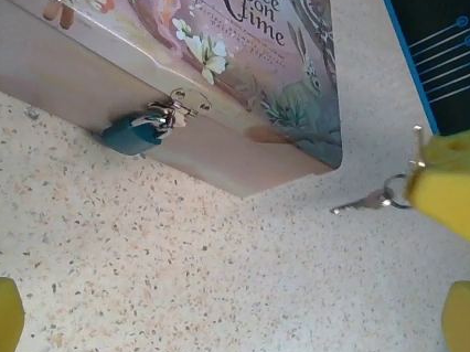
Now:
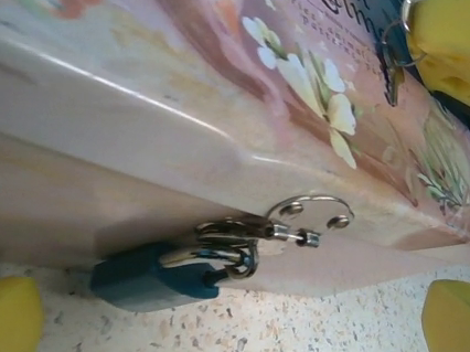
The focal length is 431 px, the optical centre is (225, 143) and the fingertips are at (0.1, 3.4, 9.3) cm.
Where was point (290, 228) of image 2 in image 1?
[182, 105]
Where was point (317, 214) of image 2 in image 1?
[193, 99]
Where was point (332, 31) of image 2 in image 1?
[231, 29]
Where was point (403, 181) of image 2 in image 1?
[245, 100]
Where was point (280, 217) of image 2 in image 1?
[176, 97]
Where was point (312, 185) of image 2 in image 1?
[187, 84]
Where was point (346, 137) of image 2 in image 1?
[214, 73]
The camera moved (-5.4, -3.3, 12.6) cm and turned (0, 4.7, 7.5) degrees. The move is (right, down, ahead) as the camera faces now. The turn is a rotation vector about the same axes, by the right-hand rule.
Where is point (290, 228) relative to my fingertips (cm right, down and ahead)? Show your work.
Match in image 1: (182, 105)
Lens distortion: small
Without the rotation = (182, 105) rotated by (0, -4.7, -7.5) degrees = (141, 113)
Disparity in x = 141 - 290 = -149 px
Pixels from centre = 141 - 225 = -84 px
Depth = (focal length * move right - pixels from centre * move ahead) / disparity = (431 * (-5.4) - (-84) * 12.6) / (-149) = (-2327.4 - (-1058.4)) / (-149) = -1269 / (-149) = 8.5 cm
Right of the camera = (x - centre x) * depth / focal length = (290 - 225) * 8.5 / 431 = 1.3 cm
Down from the camera = (y - centre y) * depth / focal length = (228 - 143) * 8.5 / 431 = 1.7 cm
Offset = (right, down, depth) - fingertips = (1.3, 1.7, 8.5) - (0.1, 3.4, 9.3) = (1.2, -1.7, -0.8) cm
Between the fingers? no
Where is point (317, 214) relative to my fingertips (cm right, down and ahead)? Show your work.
Match in image 1: (193, 99)
Lens distortion: small
Without the rotation = (193, 99) rotated by (0, -4.7, -7.5) degrees = (152, 105)
Disparity in x = 152 - 317 = -165 px
Pixels from centre = 152 - 225 = -73 px
Depth = (focal length * move right - pixels from centre * move ahead) / disparity = (431 * (-5.4) - (-73) * 12.6) / (-165) = (-2327.4 - (-919.8)) / (-165) = -1407.6 / (-165) = 8.5 cm
Right of the camera = (x - centre x) * depth / focal length = (317 - 225) * 8.5 / 431 = 1.8 cm
Down from the camera = (y - centre y) * depth / focal length = (214 - 143) * 8.5 / 431 = 1.4 cm
Offset = (right, down, depth) - fingertips = (1.8, 1.4, 8.5) - (0.1, 3.4, 9.3) = (1.7, -2.0, -0.8) cm
Between the fingers? no
